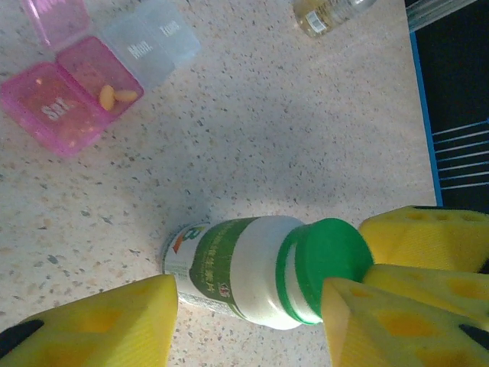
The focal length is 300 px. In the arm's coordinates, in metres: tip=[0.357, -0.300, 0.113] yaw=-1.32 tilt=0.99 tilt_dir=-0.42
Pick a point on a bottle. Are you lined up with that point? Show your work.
Bottle: pixel (258, 271)
Going straight down, the gripper lands at: (126, 275)
Offset right in the image ≈ 0.018 m
Offset up in the image ≈ 0.006 m
Image right, in the arm's axes = (cos(yaw), sin(yaw)) = (cos(-1.32), sin(-1.32)) = (0.248, -0.969)
Image up, in the arm's axes = (-sin(yaw), cos(yaw)) = (0.969, 0.248)
Move = offset right × image right + offset up × image up = 0.018 × (0.248, -0.969) + 0.006 × (0.969, 0.248) = (0.010, -0.016) m
New position = tip + move = (0.357, -0.300) + (0.010, -0.016) = (0.367, -0.316) m
Distance to move = √(0.010² + (-0.016)²) = 0.019 m
Lined up (within 0.02 m)? 0.019 < 0.02, so yes
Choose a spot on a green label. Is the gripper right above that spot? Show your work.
Green label: pixel (209, 271)
Going straight down, the gripper lands at: (126, 275)
Offset right in the image ≈ 0.017 m
Offset up in the image ≈ 0.004 m
Image right, in the arm's axes = (cos(yaw), sin(yaw)) = (cos(-1.32), sin(-1.32)) = (0.248, -0.969)
Image up, in the arm's axes = (-sin(yaw), cos(yaw)) = (0.969, 0.248)
Move = offset right × image right + offset up × image up = 0.017 × (0.248, -0.969) + 0.004 × (0.969, 0.248) = (0.008, -0.015) m
New position = tip + move = (0.357, -0.300) + (0.008, -0.015) = (0.365, -0.315) m
Distance to move = √(0.008² + (-0.015)²) = 0.017 m
Lined up (within 0.02 m)? 0.017 < 0.02, so yes
